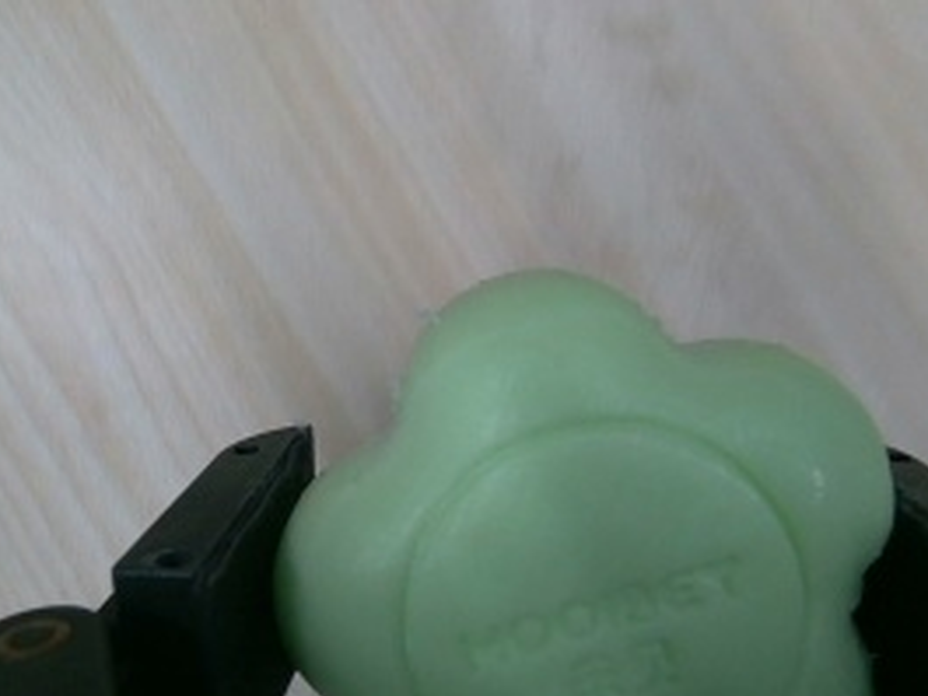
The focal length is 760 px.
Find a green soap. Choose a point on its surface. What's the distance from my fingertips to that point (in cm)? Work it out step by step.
Where the fingertips would meet: at (541, 477), depth: about 11.2 cm
Green soap: at (572, 564), depth: about 6.8 cm
Forward = object depth - fingertip depth = 6.8 - 11.2 = -4.4 cm
Right of the fingertips: about -0.1 cm
Down from the fingertips: about 0.5 cm
Total distance = sqrt(forward^2 + right^2 + down^2) = sqrt((-4.4)^2 + (-0.1)^2 + 0.5^2) = 4.4 cm
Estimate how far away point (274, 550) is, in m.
0.082
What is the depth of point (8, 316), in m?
0.128
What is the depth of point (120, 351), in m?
0.129
